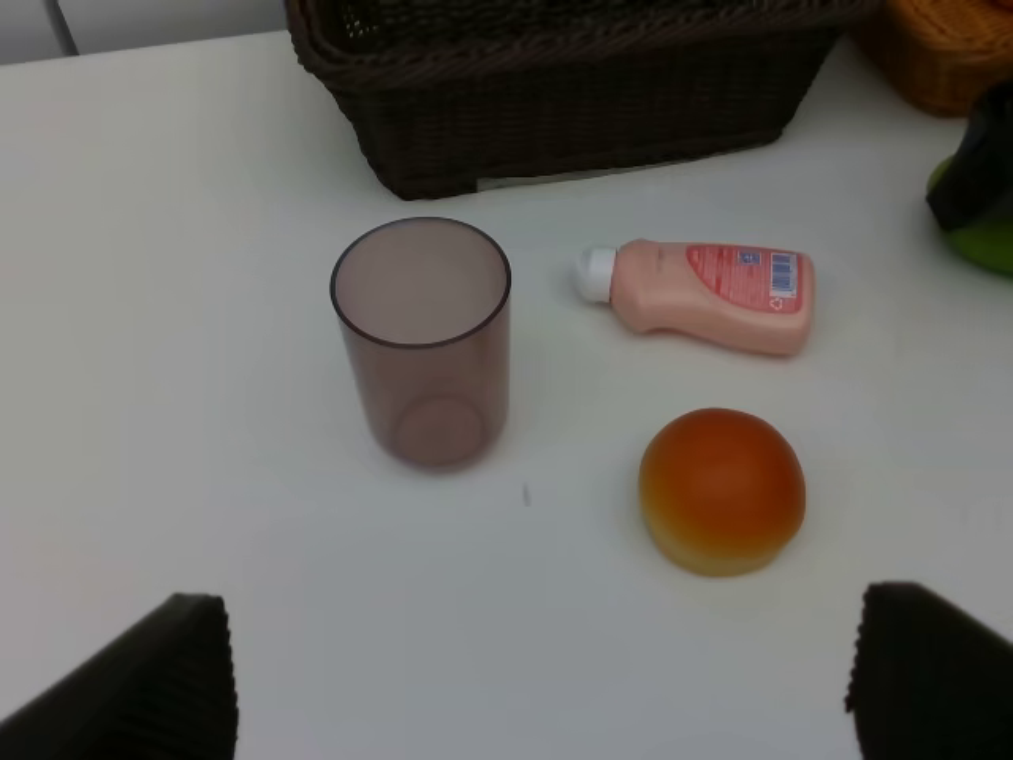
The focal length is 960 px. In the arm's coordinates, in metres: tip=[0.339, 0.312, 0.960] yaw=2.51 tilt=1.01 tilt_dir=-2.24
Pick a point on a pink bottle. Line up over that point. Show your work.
Pink bottle: pixel (736, 296)
Where the gripper would land: below the picture
Offset right in the picture ≈ 0.117 m
Offset up in the picture ≈ 0.242 m
Picture right, in the arm's axes = (cos(yaw), sin(yaw)) = (cos(2.51), sin(2.51)) = (-0.807, 0.590)
Picture up, in the arm's axes = (-sin(yaw), cos(yaw)) = (-0.590, -0.807)
Move = offset right · picture right + offset up · picture up = 0.117 · (-0.807, 0.590) + 0.242 · (-0.590, -0.807) = (-0.237, -0.126) m
Target = tip + move = (0.339, 0.312) + (-0.237, -0.126) = (0.102, 0.186) m
Distance to move = √((-0.237)² + (-0.126)²) = 0.268 m
Lined up before moving (within 0.02 m)? 0.268 ≥ 0.02, so no
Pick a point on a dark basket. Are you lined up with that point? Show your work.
Dark basket: pixel (459, 94)
Where the gripper would land: below the picture
Offset right in the picture ≈ -0.015 m
Offset up in the picture ≈ 0.334 m
Picture right, in the arm's axes = (cos(yaw), sin(yaw)) = (cos(2.51), sin(2.51)) = (-0.807, 0.590)
Picture up, in the arm's axes = (-sin(yaw), cos(yaw)) = (-0.590, -0.807)
Move = offset right · picture right + offset up · picture up = -0.015 · (-0.807, 0.590) + 0.334 · (-0.590, -0.807) = (-0.185, -0.278) m
Target = tip + move = (0.339, 0.312) + (-0.185, -0.278) = (0.154, 0.034) m
Distance to move = √((-0.185)² + (-0.278)²) = 0.334 m
Lined up (within 0.02 m)? 0.334 ≥ 0.02, so no
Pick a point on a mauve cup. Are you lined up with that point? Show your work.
Mauve cup: pixel (420, 288)
Where the gripper would land: below the picture
Offset right in the picture ≈ -0.029 m
Offset up in the picture ≈ 0.208 m
Picture right, in the arm's axes = (cos(yaw), sin(yaw)) = (cos(2.51), sin(2.51)) = (-0.807, 0.590)
Picture up, in the arm's axes = (-sin(yaw), cos(yaw)) = (-0.590, -0.807)
Move = offset right · picture right + offset up · picture up = -0.029 · (-0.807, 0.590) + 0.208 · (-0.590, -0.807) = (-0.099, -0.185) m
Target = tip + move = (0.339, 0.312) + (-0.099, -0.185) = (0.240, 0.127) m
Distance to move = √((-0.099)² + (-0.185)²) = 0.210 m
Lined up (within 0.02 m)? 0.210 ≥ 0.02, so no
